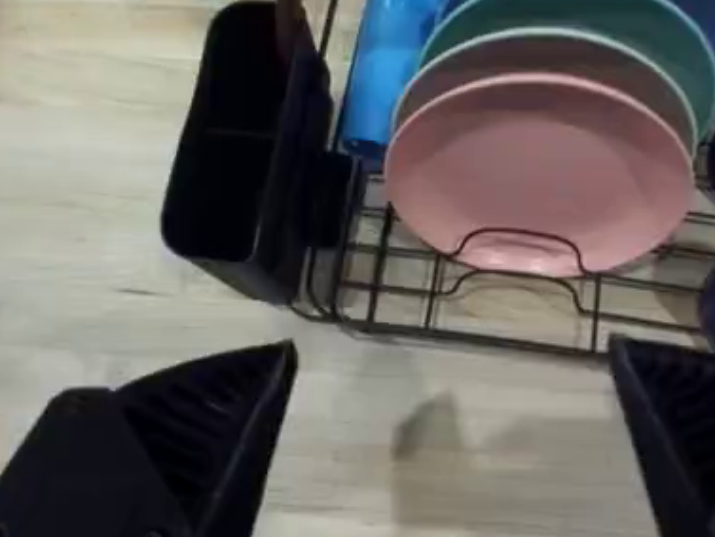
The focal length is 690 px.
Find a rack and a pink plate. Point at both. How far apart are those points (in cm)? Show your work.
Rack: at (389, 289), depth ≈ 47.7 cm
Pink plate: at (533, 154), depth ≈ 39.8 cm
Gap in the image plane ≈ 11.7 cm
Depth gap = 47.7 - 39.8 = 7.9 cm
Distance = √(gap in the image plane² + depth gap²) = √(11.7² + 7.9²) = 14.1 cm
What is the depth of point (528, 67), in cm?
34.6
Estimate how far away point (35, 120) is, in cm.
51.4
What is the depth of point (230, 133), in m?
0.38
